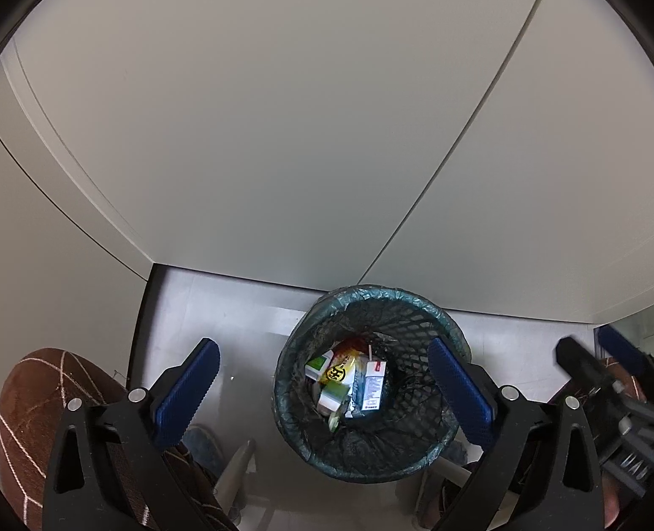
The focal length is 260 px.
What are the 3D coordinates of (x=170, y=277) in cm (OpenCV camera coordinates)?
(-39.9, 2.8, 57.6)

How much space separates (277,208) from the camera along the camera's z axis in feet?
0.873

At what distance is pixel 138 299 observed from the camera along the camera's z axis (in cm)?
43.5

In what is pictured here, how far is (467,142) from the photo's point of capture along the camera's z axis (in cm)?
15.1

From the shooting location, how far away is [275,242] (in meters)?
0.339

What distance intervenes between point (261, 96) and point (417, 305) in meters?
0.323

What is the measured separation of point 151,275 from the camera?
22.46 inches

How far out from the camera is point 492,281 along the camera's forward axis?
0.354m

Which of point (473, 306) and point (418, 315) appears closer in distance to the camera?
point (418, 315)

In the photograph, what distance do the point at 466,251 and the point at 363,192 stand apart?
0.160 meters

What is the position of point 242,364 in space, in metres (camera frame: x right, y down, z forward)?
(-0.188, 0.222, 0.531)

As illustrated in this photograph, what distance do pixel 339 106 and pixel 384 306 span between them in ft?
0.968

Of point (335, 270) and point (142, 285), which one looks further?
point (142, 285)

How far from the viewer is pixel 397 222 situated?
261mm

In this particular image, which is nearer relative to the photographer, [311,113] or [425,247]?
[311,113]

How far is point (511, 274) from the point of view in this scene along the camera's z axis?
1.044 ft

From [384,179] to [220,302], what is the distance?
49.8 cm

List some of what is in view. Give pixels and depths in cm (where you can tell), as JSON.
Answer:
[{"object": "yellow wrapper", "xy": [339, 371], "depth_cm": 49.5}, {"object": "white carton", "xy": [373, 386], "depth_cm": 47.1}, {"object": "black mesh trash bin", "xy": [408, 441]}]
